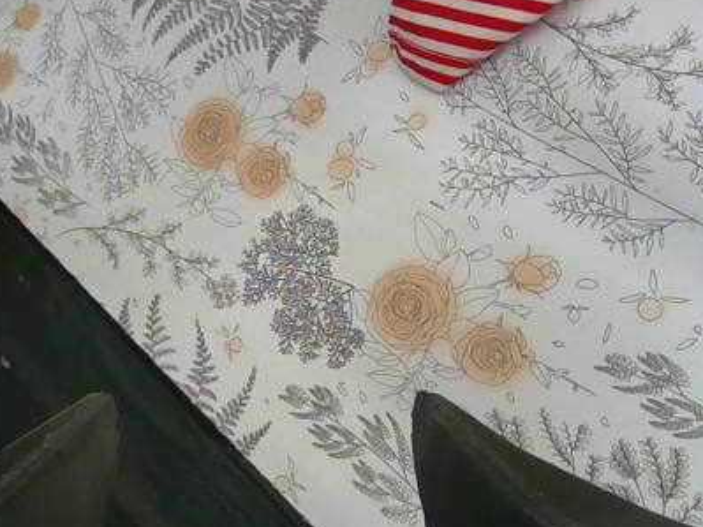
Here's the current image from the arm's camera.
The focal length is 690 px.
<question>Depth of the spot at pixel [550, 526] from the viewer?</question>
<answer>around 7.9 centimeters</answer>
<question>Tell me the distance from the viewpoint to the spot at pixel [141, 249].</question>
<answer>around 37.8 centimeters</answer>
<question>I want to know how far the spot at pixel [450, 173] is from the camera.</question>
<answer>around 33.0 centimeters</answer>
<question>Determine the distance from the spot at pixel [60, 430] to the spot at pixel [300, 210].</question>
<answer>around 24.9 centimeters</answer>
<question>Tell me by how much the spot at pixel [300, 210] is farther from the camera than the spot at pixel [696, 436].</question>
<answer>around 7.3 centimeters</answer>
